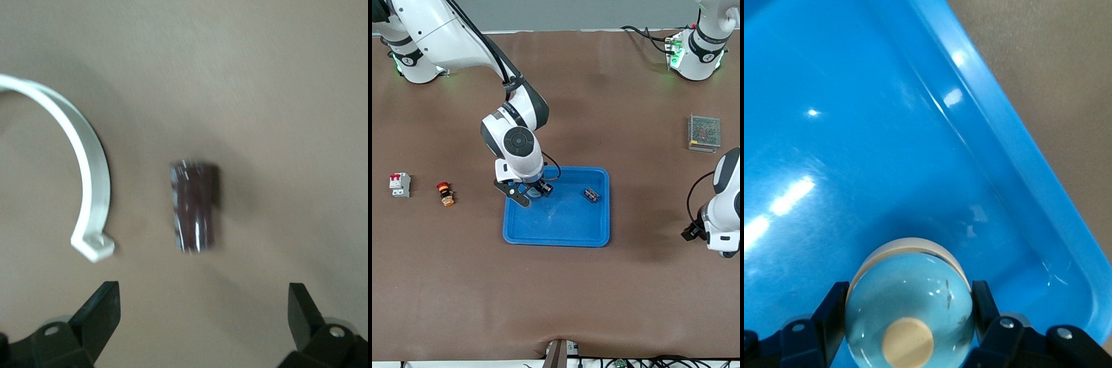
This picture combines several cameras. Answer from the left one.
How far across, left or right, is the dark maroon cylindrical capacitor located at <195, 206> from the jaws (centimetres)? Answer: 0.8 cm left
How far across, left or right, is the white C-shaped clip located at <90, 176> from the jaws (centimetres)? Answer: 8.6 cm left
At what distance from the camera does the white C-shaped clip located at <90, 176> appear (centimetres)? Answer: Approx. 21.5 cm
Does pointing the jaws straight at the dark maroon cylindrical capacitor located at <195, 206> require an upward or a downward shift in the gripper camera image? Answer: Up
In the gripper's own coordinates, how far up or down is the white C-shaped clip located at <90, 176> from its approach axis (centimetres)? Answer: 6.5 cm up
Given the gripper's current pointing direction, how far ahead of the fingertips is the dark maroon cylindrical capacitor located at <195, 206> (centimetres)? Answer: Approx. 4.2 cm
